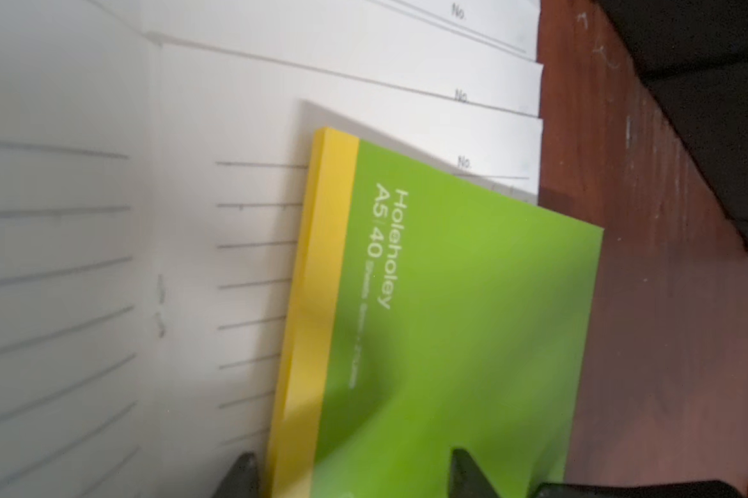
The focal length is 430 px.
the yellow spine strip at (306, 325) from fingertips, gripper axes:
12 millimeters to the left; 26 millimeters up; 12 millimeters forward
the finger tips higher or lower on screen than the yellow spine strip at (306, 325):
lower
